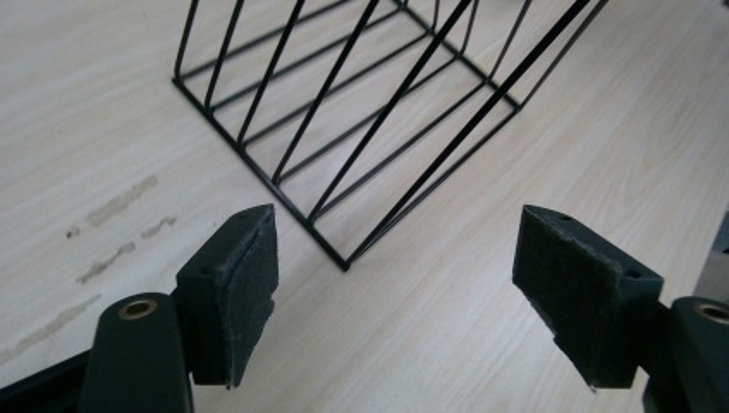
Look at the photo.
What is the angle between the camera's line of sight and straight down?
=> around 27°
